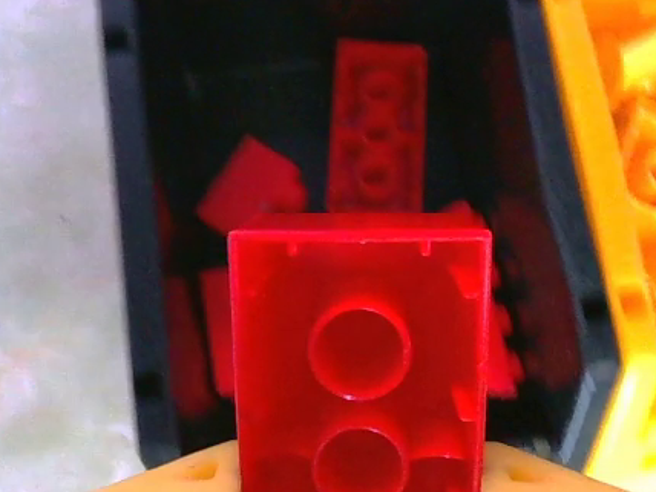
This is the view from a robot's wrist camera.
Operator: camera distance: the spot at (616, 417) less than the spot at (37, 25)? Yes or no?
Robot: yes
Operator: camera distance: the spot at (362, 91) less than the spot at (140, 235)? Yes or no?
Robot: no
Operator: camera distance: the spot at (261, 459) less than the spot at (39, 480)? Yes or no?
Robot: yes
